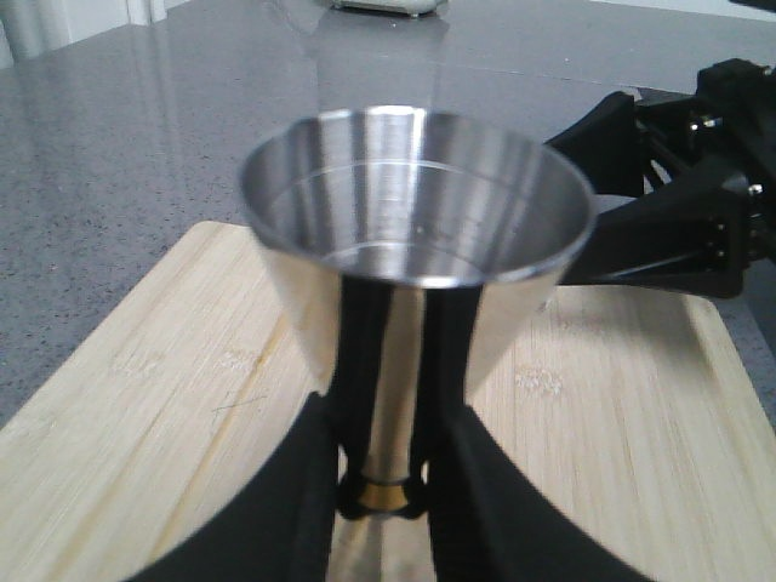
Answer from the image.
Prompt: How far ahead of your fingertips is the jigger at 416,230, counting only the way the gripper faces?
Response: about 0.010 m

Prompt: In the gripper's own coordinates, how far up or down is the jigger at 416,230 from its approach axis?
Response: up 0.039 m

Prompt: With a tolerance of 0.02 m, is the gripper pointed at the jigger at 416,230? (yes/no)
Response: no

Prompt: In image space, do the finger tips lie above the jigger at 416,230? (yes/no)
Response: no

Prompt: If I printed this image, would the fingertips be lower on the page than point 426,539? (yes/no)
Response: no

